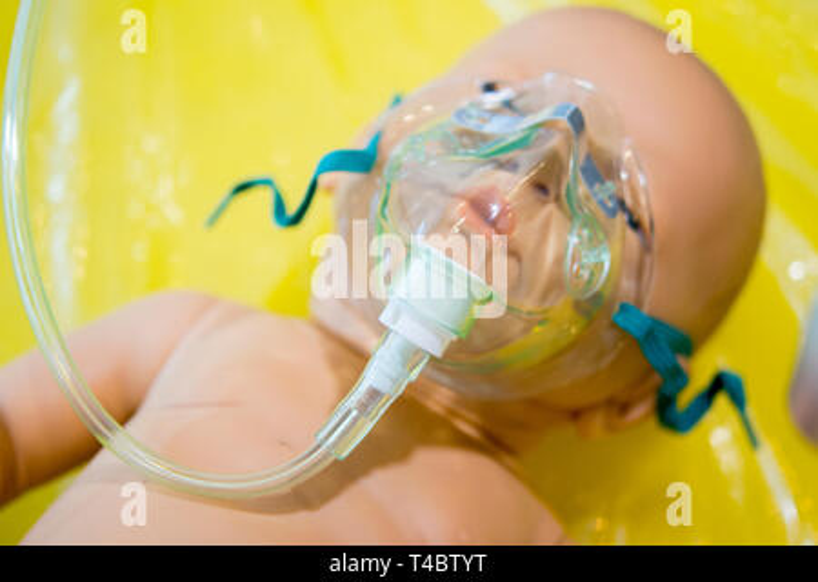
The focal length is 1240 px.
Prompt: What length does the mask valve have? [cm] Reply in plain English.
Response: I'd put the mask valve at 5.7 centimeters.

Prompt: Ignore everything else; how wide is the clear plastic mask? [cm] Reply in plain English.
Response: I'd estimate 9.4 centimeters.

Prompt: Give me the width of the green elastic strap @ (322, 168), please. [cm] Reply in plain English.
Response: Approximately 0.7 centimeters.

